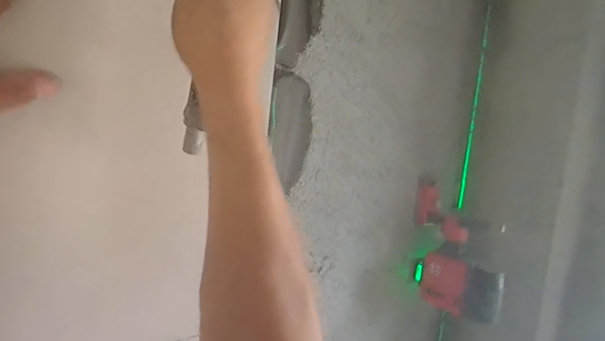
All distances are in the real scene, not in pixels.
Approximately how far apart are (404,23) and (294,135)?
11.29 inches

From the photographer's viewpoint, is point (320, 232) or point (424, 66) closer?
point (320, 232)

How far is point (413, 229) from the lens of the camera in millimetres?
689

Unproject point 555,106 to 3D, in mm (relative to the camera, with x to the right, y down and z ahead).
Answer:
(483, -121, 678)

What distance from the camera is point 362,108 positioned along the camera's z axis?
0.571m

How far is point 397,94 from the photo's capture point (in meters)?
0.617

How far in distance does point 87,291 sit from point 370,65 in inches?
18.85

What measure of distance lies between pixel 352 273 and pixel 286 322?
39.6cm

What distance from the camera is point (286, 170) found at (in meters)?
0.486

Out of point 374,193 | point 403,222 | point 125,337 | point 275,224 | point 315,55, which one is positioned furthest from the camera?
point 403,222

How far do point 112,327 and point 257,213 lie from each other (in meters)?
0.234

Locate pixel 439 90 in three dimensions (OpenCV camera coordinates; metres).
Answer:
(0.262, -0.153, 0.681)

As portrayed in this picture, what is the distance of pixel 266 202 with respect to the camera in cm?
24.4

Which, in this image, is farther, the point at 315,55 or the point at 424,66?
the point at 424,66

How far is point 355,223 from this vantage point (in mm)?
595

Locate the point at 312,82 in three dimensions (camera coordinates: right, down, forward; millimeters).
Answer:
(14, -122, 494)

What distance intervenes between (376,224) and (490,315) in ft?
0.791

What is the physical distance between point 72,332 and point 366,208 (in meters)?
0.431

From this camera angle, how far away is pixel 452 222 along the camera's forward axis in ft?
2.165

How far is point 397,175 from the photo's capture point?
642 mm

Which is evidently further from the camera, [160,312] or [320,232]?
[320,232]

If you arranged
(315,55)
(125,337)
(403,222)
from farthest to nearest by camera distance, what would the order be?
(403,222)
(315,55)
(125,337)

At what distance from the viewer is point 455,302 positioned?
25.26 inches
